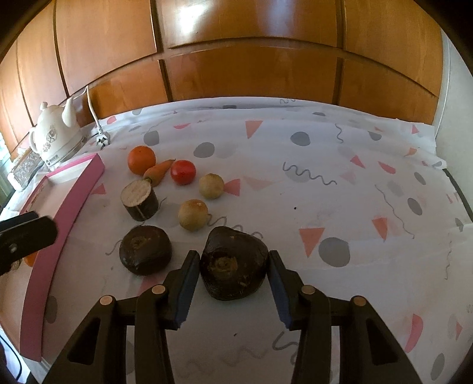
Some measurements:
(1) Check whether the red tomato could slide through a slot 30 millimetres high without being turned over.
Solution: yes
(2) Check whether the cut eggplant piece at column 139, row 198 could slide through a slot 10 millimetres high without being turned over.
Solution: no
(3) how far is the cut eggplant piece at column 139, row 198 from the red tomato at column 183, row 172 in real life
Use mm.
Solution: 56 millimetres
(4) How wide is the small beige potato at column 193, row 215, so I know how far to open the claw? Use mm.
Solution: 26 millimetres
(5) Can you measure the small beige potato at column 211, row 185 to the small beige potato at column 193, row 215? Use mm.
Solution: 38 millimetres
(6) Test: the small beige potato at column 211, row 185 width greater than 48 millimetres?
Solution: no
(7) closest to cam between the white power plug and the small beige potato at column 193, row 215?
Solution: the small beige potato
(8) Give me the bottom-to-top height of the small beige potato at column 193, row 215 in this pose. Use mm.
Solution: 17 millimetres
